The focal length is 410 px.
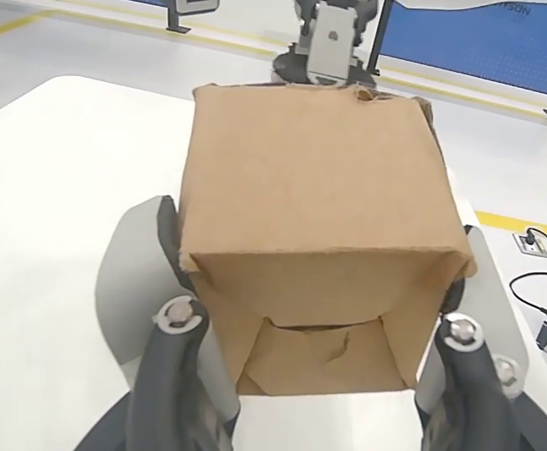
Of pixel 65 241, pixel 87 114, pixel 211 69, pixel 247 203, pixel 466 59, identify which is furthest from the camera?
pixel 466 59

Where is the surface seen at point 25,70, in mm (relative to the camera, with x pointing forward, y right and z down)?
(2091, -1206, -755)

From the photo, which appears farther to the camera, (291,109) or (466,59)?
(466,59)

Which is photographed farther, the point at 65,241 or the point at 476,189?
the point at 476,189

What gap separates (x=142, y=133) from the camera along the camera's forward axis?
0.51 metres

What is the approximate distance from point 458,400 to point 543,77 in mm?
3463

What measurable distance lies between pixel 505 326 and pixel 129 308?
0.09 meters

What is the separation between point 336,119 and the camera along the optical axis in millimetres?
125

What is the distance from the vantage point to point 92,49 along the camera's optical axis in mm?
2456

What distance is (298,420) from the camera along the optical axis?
254mm

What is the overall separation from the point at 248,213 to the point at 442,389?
6.3cm

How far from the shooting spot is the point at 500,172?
6.650 feet

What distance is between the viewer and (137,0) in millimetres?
2904

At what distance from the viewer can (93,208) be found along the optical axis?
1.283 feet

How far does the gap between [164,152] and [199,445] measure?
44.3cm

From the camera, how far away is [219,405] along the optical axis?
9.4 cm

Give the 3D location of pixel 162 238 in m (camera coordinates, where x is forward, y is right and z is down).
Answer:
(0.111, -0.029, 0.003)

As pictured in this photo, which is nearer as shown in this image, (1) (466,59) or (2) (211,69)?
(2) (211,69)

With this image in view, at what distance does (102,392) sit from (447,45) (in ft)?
10.24

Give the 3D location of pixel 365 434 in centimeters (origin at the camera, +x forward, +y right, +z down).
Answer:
(25.2, 5.9, 13.5)

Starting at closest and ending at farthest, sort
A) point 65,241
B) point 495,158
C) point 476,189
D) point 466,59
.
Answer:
point 65,241, point 476,189, point 495,158, point 466,59

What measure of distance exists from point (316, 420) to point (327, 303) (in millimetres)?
171

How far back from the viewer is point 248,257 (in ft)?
0.34
